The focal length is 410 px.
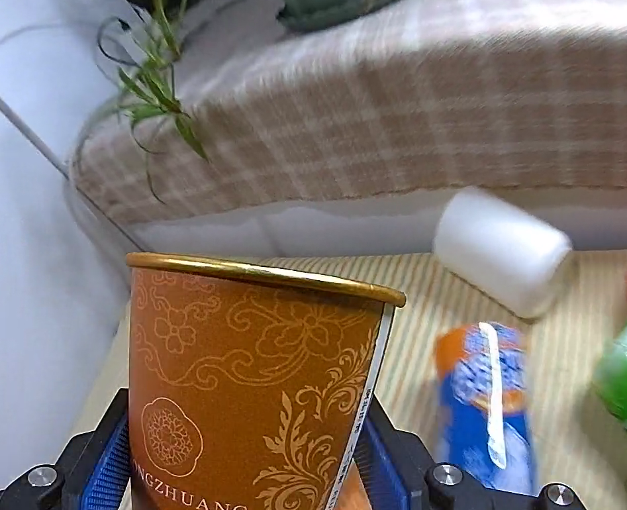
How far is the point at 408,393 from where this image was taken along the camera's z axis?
0.969ft

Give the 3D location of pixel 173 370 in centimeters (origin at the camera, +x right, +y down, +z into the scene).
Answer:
(-2.7, 2.2, 7.3)

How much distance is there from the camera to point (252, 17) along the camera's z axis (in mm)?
490

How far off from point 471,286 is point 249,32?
0.364 meters

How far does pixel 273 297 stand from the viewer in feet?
0.230

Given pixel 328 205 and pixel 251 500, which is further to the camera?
pixel 328 205

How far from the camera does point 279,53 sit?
1.064 feet

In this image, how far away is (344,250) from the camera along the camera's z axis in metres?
0.453

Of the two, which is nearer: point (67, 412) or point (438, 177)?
point (438, 177)

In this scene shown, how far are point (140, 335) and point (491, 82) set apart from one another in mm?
279

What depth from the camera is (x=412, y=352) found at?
0.318 meters

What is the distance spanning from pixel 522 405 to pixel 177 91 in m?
0.407

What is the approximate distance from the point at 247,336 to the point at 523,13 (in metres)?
0.281

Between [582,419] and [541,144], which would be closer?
[582,419]

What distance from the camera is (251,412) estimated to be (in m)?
0.069

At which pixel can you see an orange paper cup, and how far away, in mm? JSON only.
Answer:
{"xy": [253, 433], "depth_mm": 70}

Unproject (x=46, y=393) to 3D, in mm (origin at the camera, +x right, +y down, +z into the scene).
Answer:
(-358, 185, 442)

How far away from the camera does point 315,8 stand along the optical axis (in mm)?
340
